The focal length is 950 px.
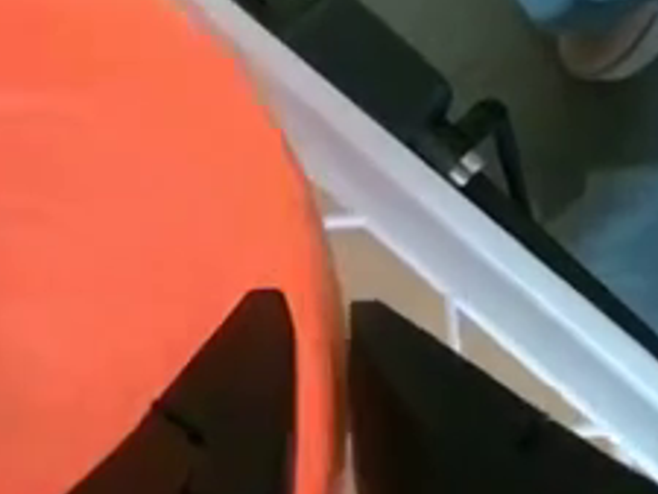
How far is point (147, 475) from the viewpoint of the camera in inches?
2.59

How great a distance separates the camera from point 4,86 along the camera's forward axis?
13.2 cm

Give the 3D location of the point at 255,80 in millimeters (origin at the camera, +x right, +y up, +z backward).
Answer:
(-12, 28, -155)

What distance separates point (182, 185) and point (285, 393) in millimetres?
56

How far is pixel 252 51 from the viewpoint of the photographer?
15.4cm

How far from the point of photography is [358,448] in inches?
3.83

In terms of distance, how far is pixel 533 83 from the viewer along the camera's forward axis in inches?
40.53

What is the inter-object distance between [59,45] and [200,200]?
0.029m

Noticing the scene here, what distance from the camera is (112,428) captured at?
13.5cm

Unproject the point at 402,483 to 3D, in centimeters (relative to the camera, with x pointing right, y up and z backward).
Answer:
(0.6, -2.0, -8.3)

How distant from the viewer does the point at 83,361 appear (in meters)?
0.135

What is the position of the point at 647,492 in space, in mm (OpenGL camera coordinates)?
(21, -17, -68)

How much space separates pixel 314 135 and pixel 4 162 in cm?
5.0

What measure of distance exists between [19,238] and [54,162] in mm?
13

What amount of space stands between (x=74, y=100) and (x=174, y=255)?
0.086ft

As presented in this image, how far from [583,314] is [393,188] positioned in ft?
0.115

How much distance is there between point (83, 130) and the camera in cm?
13.3

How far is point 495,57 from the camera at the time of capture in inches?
40.83
